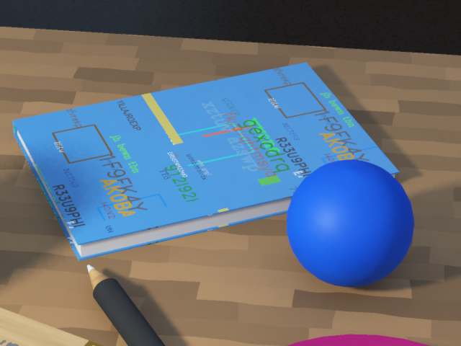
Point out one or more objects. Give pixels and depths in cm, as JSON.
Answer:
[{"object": "book", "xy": [188, 156], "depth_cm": 97.6}]

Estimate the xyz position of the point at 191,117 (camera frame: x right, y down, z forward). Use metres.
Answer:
(-0.025, -0.036, 1.013)

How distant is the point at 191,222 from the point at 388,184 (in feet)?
0.425

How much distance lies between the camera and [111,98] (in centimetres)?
105.4

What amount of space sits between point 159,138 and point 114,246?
0.343 ft

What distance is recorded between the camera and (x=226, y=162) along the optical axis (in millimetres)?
971

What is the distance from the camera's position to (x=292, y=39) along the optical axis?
2.977 meters

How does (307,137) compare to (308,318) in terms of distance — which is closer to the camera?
(308,318)

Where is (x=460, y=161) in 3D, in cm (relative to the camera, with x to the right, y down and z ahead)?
(14.6, -0.8, 99.8)

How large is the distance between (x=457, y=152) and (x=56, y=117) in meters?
0.258

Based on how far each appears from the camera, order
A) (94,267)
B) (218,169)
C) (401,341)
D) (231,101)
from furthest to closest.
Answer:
1. (231,101)
2. (218,169)
3. (94,267)
4. (401,341)

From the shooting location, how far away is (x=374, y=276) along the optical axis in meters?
0.864

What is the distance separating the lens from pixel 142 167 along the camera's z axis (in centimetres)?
96.6

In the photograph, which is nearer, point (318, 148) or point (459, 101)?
point (318, 148)

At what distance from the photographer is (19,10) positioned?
10.024 feet

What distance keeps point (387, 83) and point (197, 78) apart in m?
0.131

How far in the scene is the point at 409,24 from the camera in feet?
9.942

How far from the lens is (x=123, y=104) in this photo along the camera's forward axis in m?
1.025
